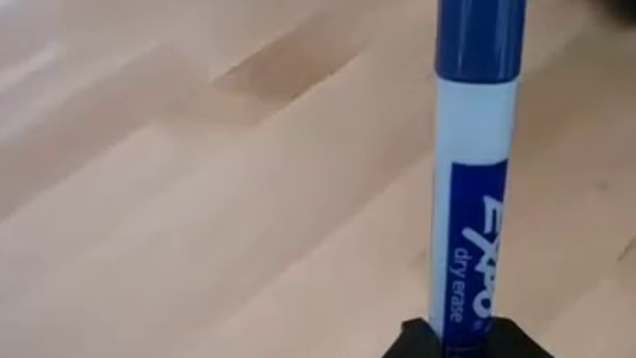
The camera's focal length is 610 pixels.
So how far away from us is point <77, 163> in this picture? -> That's 41.8 centimeters.
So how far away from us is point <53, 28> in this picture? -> That's 46.9 centimeters.
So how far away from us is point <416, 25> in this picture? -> That's 49.2 centimeters.
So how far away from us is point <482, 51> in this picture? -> That's 8.2 centimeters.
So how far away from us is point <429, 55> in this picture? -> That's 47.9 centimeters.
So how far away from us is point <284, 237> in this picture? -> That's 39.6 centimeters.
